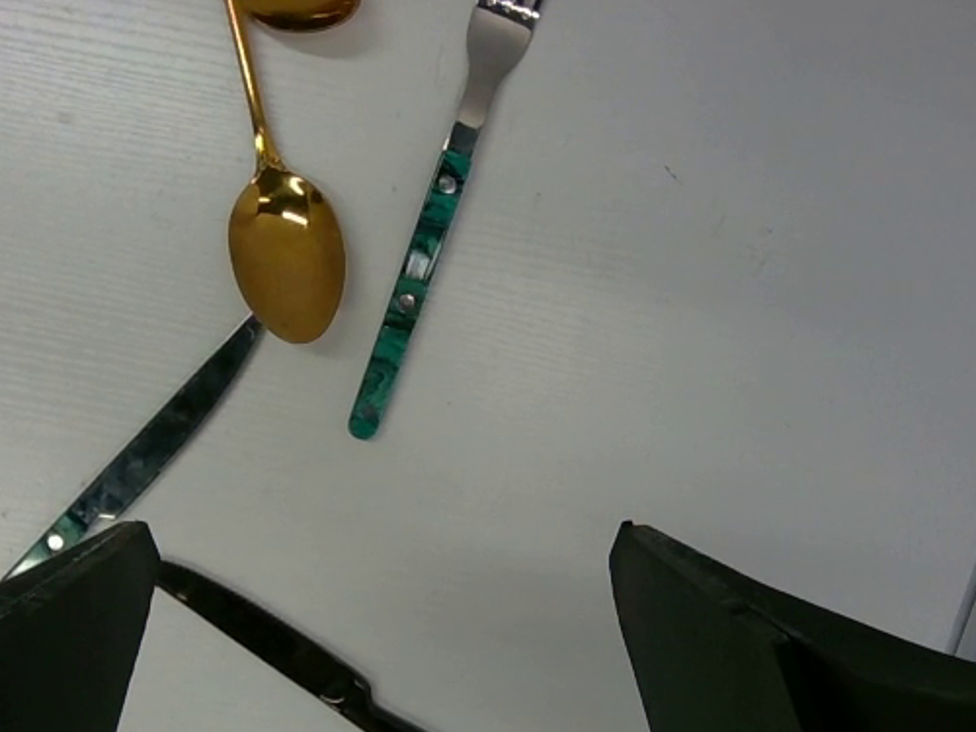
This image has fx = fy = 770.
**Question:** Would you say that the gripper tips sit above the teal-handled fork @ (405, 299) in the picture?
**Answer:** no

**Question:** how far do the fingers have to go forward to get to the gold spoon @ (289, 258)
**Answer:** roughly 0.148 m

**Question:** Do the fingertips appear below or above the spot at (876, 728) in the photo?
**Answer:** above

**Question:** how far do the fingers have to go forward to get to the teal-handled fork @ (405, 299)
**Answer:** roughly 0.150 m

